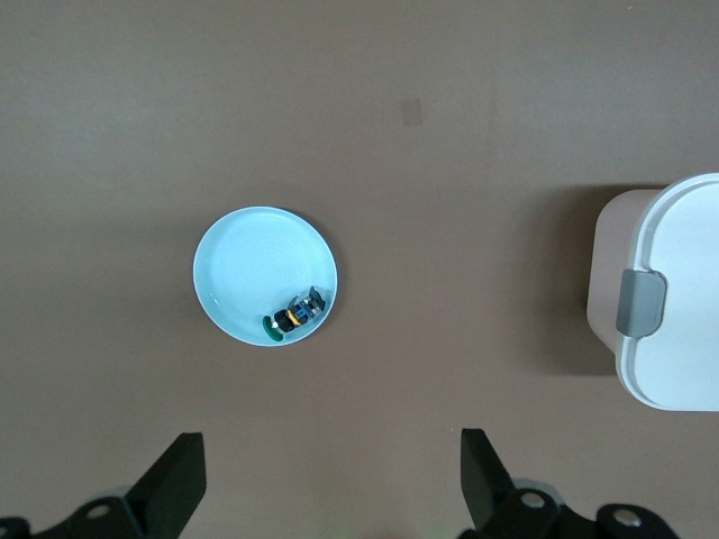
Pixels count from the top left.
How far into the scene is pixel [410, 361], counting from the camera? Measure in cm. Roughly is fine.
60 cm
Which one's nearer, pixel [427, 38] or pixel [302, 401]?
Pixel [427, 38]
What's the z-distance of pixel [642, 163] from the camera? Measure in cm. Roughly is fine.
52 cm
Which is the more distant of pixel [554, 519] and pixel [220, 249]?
Pixel [220, 249]
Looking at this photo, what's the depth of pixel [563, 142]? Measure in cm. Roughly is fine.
51 cm
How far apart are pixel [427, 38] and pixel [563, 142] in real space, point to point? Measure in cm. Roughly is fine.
20 cm
